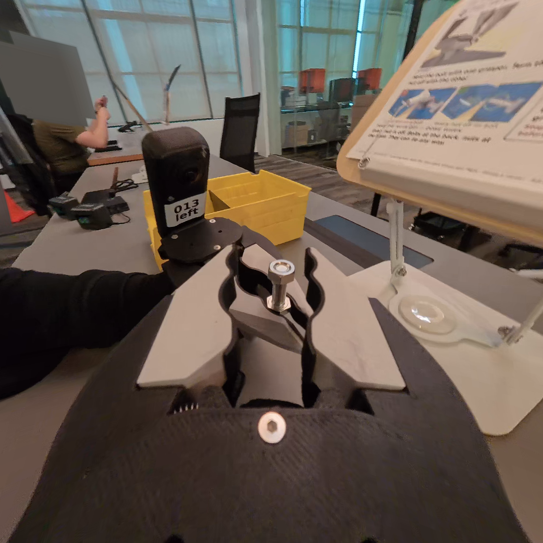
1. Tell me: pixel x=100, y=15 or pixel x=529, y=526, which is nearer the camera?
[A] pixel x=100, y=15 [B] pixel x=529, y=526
B
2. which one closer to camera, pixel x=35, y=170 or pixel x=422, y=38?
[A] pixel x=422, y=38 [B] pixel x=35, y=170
A
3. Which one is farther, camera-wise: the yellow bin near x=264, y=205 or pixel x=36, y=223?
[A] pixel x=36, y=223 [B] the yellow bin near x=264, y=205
A
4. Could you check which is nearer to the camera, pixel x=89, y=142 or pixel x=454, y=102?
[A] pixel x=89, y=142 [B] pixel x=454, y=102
B
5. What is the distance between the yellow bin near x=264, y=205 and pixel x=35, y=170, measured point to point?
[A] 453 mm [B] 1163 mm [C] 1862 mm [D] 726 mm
C
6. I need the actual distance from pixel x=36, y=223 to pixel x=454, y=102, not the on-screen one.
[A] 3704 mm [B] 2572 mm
A
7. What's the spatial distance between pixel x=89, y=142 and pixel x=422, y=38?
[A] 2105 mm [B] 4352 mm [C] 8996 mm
A
